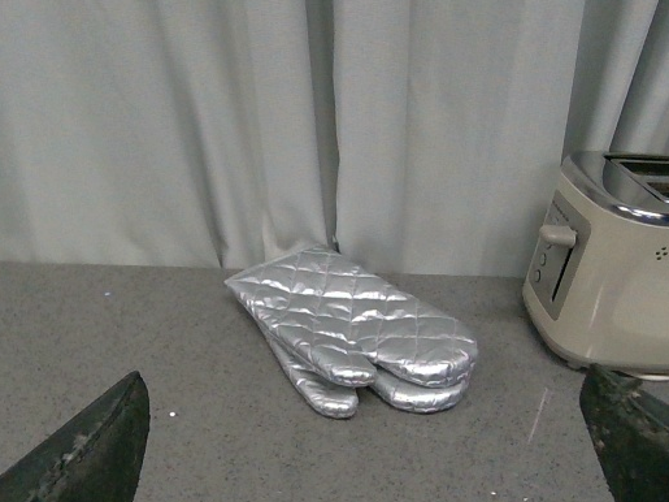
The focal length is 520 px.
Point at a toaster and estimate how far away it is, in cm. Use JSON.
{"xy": [624, 293], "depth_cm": 46.6}
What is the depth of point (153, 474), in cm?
41.3
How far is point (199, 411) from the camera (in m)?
0.473
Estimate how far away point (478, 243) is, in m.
0.662
